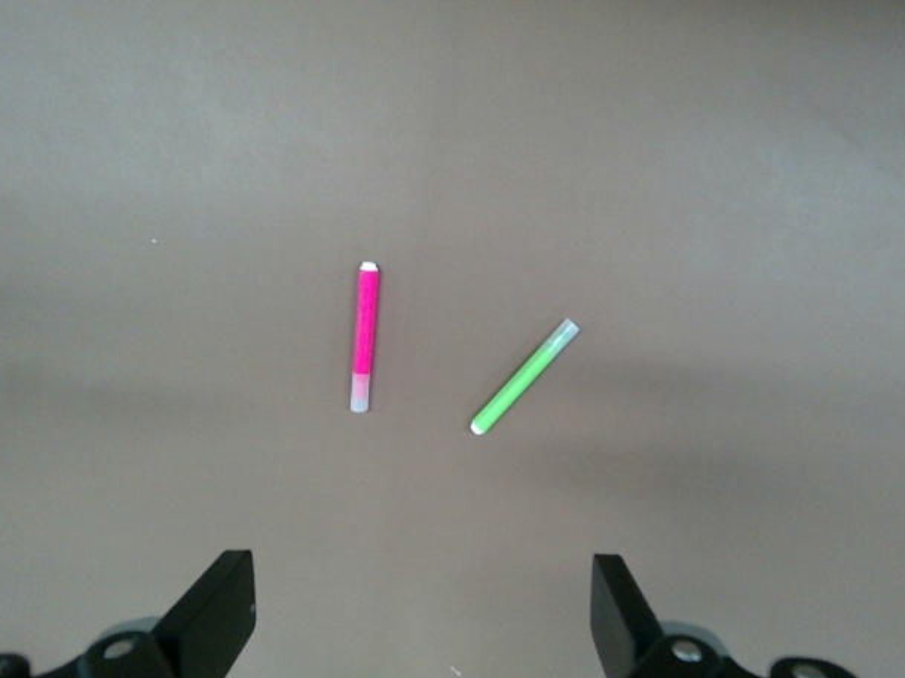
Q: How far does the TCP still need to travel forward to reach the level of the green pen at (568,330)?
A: 34.8 centimeters
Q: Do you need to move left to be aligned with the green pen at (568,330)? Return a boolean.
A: False
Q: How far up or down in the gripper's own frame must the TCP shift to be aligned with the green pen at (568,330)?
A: 4.5 centimeters up
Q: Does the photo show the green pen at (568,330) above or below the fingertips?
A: Above
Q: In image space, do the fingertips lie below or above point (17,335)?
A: Below
